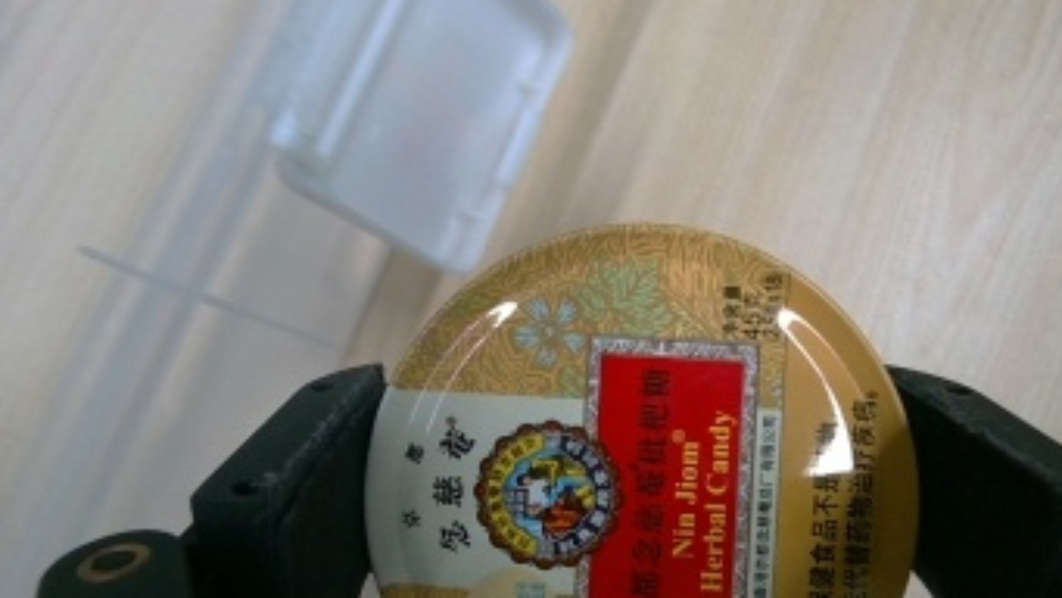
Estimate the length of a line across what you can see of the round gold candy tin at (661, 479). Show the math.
Real size ≈ 6.6 cm
Edge pixels: (369, 479), (914, 479)
Size in pixels = 914 - 369 = 545 px
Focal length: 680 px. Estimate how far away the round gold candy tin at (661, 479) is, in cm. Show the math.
Distance from the camera = focal length * real size / size in pixels = 680 * 6.6 / 545 = 8.2 cm
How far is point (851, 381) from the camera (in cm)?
8.0
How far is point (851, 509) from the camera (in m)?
0.08
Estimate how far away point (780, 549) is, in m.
0.08
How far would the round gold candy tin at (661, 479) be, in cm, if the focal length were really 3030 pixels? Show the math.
Distance from the camera = focal length * real size / size in pixels = 3030 * 6.6 / 545 = 36.7 cm
